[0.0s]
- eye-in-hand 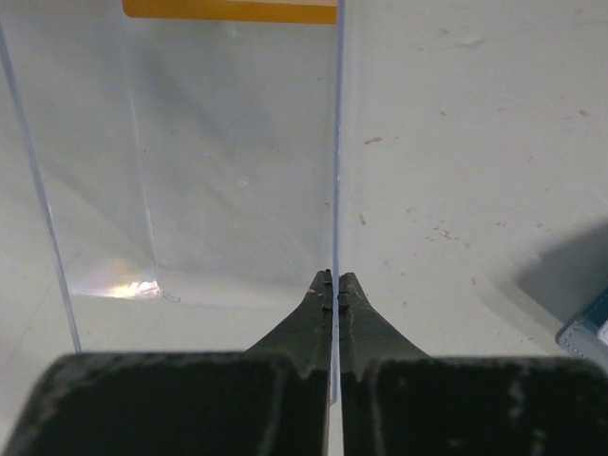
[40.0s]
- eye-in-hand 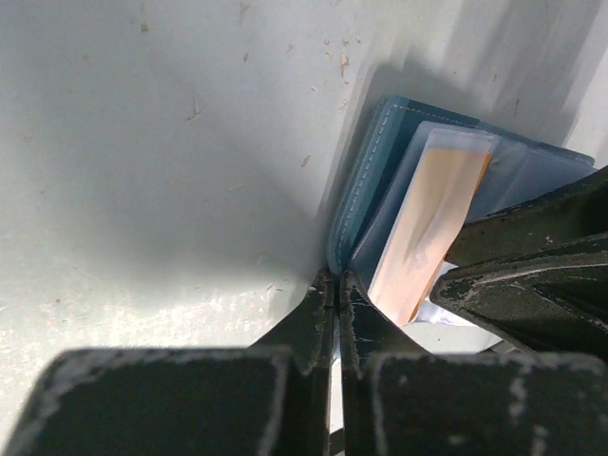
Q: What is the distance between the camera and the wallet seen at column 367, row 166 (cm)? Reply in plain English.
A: Roughly 12.8 centimetres from the viewpoint.
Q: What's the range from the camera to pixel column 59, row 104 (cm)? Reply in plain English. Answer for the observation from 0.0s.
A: Around 19.8 centimetres.
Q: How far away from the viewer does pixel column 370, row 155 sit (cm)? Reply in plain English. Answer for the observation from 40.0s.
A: About 12.7 centimetres from the camera.
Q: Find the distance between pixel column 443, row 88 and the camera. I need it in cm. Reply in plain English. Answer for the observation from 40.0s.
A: Its depth is about 13.8 centimetres.
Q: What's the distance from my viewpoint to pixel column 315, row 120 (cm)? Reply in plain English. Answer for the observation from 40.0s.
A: Estimated at 11.6 centimetres.
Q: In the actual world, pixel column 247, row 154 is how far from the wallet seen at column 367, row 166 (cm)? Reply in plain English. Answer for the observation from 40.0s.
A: Around 3.9 centimetres, point to point.
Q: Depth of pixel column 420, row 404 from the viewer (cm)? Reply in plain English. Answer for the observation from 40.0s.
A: Roughly 3.1 centimetres from the viewpoint.
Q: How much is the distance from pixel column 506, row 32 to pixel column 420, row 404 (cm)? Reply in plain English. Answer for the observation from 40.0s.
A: Around 15.5 centimetres, point to point.
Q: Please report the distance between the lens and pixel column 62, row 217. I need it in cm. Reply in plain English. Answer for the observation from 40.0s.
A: Approximately 9.2 centimetres.
